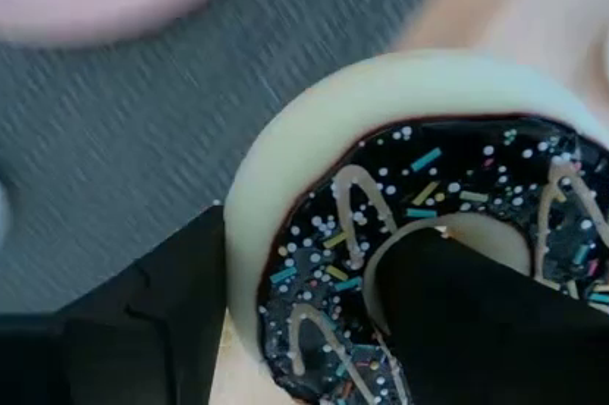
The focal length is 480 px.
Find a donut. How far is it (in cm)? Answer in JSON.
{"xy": [436, 140], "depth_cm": 8.1}
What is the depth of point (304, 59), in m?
0.192
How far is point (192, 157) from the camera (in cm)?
20.0
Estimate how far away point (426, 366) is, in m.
0.078
